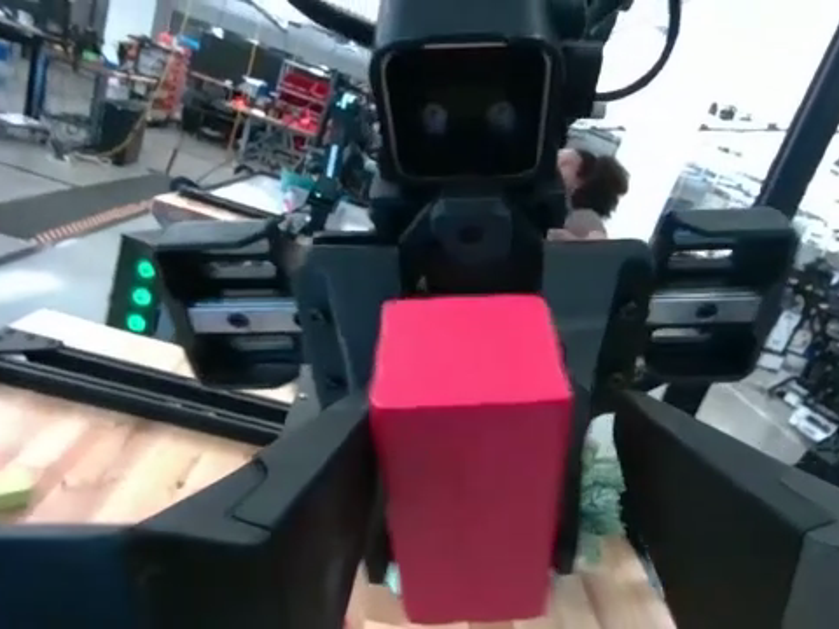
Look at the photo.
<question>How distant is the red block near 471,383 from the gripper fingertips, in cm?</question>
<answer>1.9</answer>
